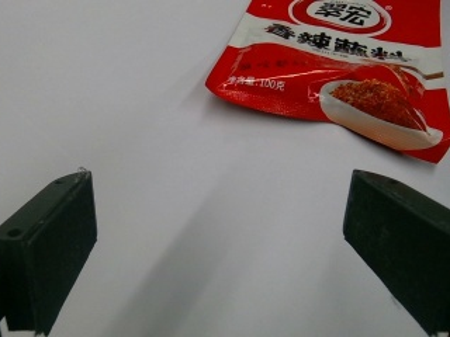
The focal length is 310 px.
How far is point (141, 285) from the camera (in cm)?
14.8
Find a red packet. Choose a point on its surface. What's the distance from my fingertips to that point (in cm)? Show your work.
Where the fingertips would meet: at (213, 188), depth ≈ 11.4 cm
Red packet: at (332, 61), depth ≈ 21.1 cm
Ahead = object depth - fingertip depth = 21.1 - 11.4 = 9.7 cm
Right of the fingertips ≈ 9.1 cm
Down from the fingertips ≈ -8.2 cm
Total distance = √(ahead² + right² + down²) = √(9.7² + 9.1² + (-8.2)²) = 15.6 cm
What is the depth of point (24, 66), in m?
0.23
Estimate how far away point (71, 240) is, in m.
0.08
